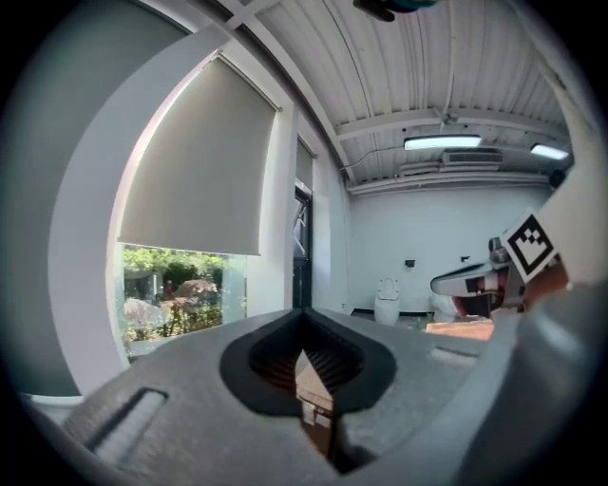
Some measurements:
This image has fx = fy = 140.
- Am I right that the point at 209,190 is closer to the camera than the point at 323,135, or not? Yes or no?
= yes
- Am I right that the point at 350,156 is closer to the camera than the point at 262,107, or not? Yes or no?
= no
- Am I right that the point at 392,228 is closer to the camera than the point at 326,225, or not? Yes or no?
= no
